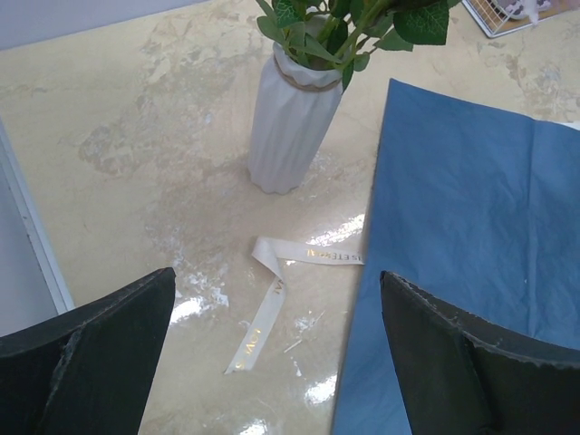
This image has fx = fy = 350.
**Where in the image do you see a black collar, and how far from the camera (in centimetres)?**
I can't see the black collar here.

**Give a pixel on a vase, and its distance along the optical axis in centimetres.**
(290, 127), 33 centimeters

**dist the point at (149, 352) to the point at (479, 244), in centimetres? No need to be exact.**
Estimated: 53 centimeters.

**Given 30 centimeters, is the ribbon nearer the camera than that? Yes or no?**
no

**Depth to the point at (526, 295), please. (Unit: centimetres) No need to be exact.**
Its depth is about 52 centimeters.

